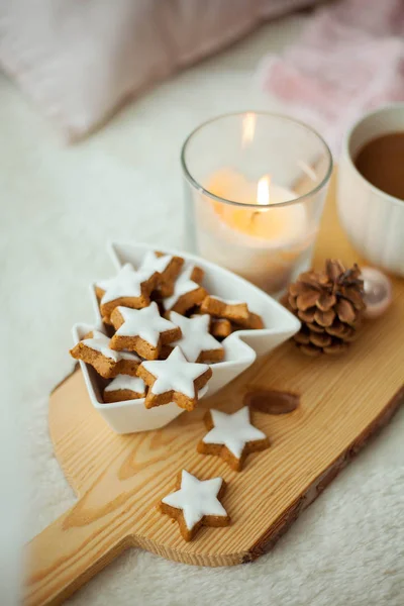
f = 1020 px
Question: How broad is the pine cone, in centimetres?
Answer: 4.8 centimeters

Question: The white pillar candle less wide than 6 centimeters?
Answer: No

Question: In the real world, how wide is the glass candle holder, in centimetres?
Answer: 9.5 centimeters

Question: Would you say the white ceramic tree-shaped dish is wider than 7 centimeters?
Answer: Yes

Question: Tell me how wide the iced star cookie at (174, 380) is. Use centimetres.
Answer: 4.1 centimeters

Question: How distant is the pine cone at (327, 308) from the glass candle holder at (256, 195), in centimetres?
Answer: 11.0 centimeters

